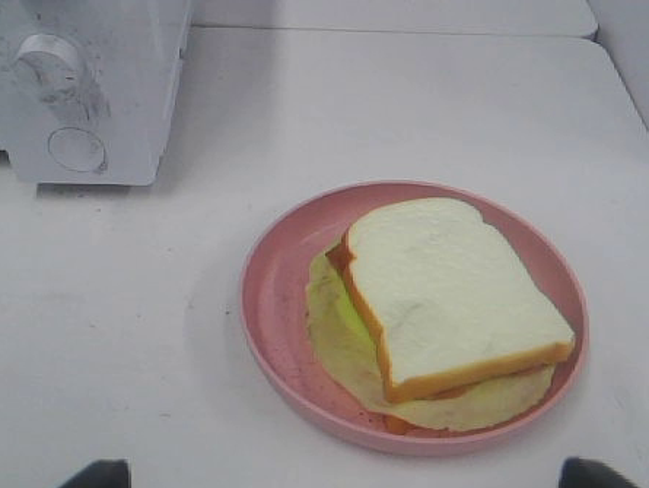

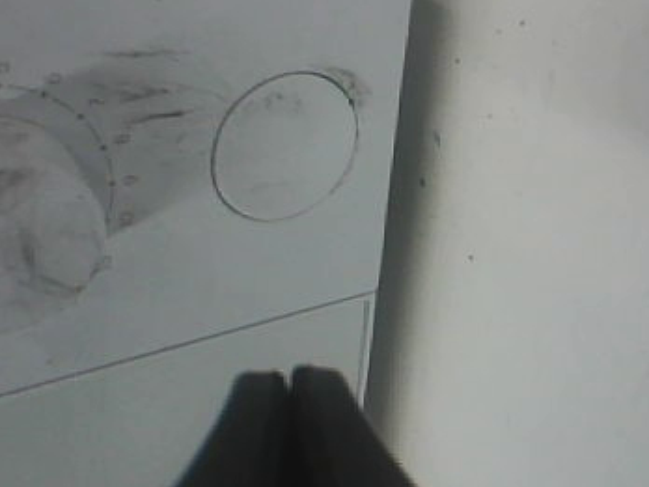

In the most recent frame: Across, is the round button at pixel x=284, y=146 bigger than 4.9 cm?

no

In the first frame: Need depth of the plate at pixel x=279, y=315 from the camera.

Approximately 45.4 cm.

